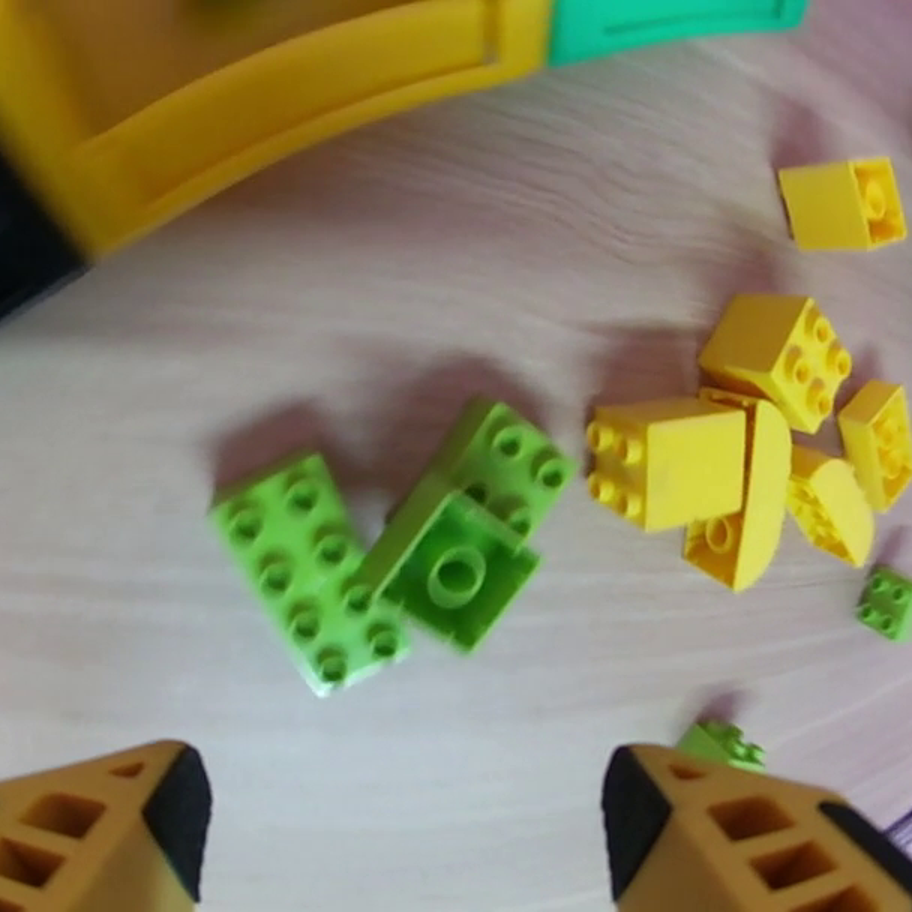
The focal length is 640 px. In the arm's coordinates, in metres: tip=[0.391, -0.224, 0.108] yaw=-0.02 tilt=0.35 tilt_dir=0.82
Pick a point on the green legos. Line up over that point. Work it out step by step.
Green legos: at (312, 578)
Going straight down, the gripper lands at: (336, 586)
Error right in the picture ~ -0.006 m
Error up in the picture ~ 0.003 m
Picture right, in the arm's axes = (cos(yaw), sin(yaw)) = (cos(-0.02), sin(-0.02)) = (1.000, -0.020)
Picture up, in the arm's axes = (-sin(yaw), cos(yaw)) = (0.020, 1.000)
Move = error right * picture right + error up * picture up = -0.006 * (1.000, -0.020) + 0.003 * (0.020, 1.000) = (-0.006, 0.003) m
Goal = tip + move = (0.391, -0.224) + (-0.006, 0.003) = (0.385, -0.221) m
Distance to move = sqrt((-0.006)**2 + 0.003**2) = 0.007 m
Lined up before the move (within 0.02 m)? 0.007 < 0.02, so yes
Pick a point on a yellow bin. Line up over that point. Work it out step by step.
Yellow bin: at (245, 90)
Going straight down, the gripper lands at: (336, 586)
Error right in the picture ~ -0.023 m
Error up in the picture ~ 0.118 m
Picture right, in the arm's axes = (cos(yaw), sin(yaw)) = (cos(-0.02), sin(-0.02)) = (1.000, -0.020)
Picture up, in the arm's axes = (-sin(yaw), cos(yaw)) = (0.020, 1.000)
Move = error right * picture right + error up * picture up = -0.023 * (1.000, -0.020) + 0.118 * (0.020, 1.000) = (-0.021, 0.118) m
Goal = tip + move = (0.391, -0.224) + (-0.021, 0.118) = (0.370, -0.106) m
Distance to move = sqrt((-0.021)**2 + 0.118**2) = 0.120 m
Lined up before the move (within 0.02 m)? 0.120 >= 0.02, so no
